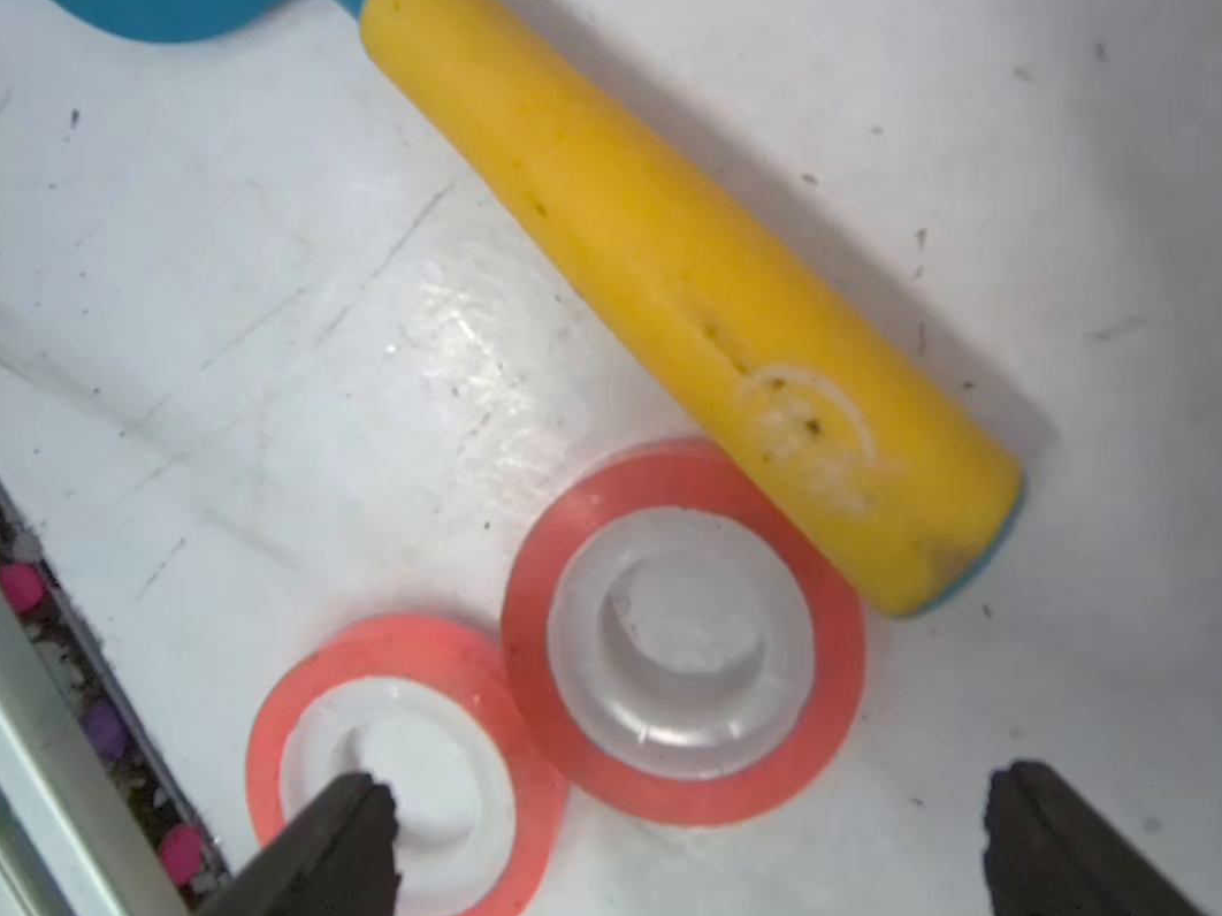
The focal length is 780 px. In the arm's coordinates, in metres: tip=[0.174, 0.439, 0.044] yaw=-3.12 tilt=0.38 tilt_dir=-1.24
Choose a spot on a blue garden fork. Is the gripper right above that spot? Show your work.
Blue garden fork: at (667, 233)
Spot straight below the gripper: (708, 695)
Offset right in the picture: about -0.004 m
Offset up in the picture: about 0.066 m
Picture right, in the arm's axes = (cos(yaw), sin(yaw)) = (cos(-3.12), sin(-3.12)) = (-1.000, -0.022)
Picture up, in the arm's axes = (-sin(yaw), cos(yaw)) = (0.022, -1.000)
Move = offset right * picture right + offset up * picture up = -0.004 * (-1.000, -0.022) + 0.066 * (0.022, -1.000) = (0.005, -0.066) m
Target = tip + move = (0.174, 0.439) + (0.005, -0.066) = (0.179, 0.373) m
Length of the move = sqrt(0.005^2 + (-0.066)^2) = 0.066 m
Lined up (within 0.02 m)? 0.066 >= 0.02, so no
